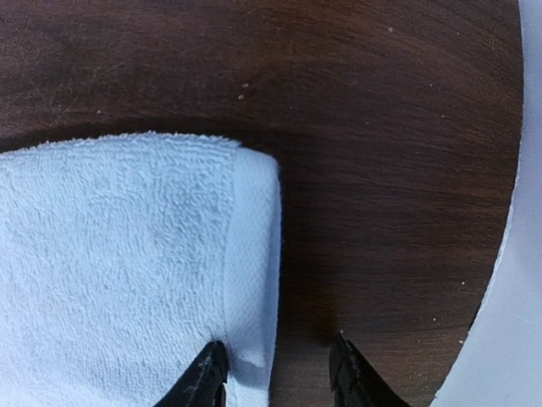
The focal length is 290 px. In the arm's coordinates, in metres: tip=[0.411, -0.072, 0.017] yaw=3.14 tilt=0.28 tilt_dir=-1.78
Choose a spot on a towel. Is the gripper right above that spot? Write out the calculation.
Towel: pixel (140, 239)
Where the gripper would land: (279, 354)
Gap right in the picture ≈ -0.043 m
Gap up in the picture ≈ 0.044 m
Picture right, in the arm's axes = (cos(yaw), sin(yaw)) = (cos(3.14), sin(3.14)) = (-1.000, 0.002)
Picture up, in the arm's axes = (-sin(yaw), cos(yaw)) = (-0.002, -1.000)
Move = gap right · picture right + gap up · picture up = -0.043 · (-1.000, 0.002) + 0.044 · (-0.002, -1.000) = (0.043, -0.044) m
Target = tip + move = (0.411, -0.072) + (0.043, -0.044) = (0.454, -0.116) m
Distance to move = √(0.043² + (-0.044)²) = 0.062 m
Lined up (within 0.02 m)? 0.062 ≥ 0.02, so no
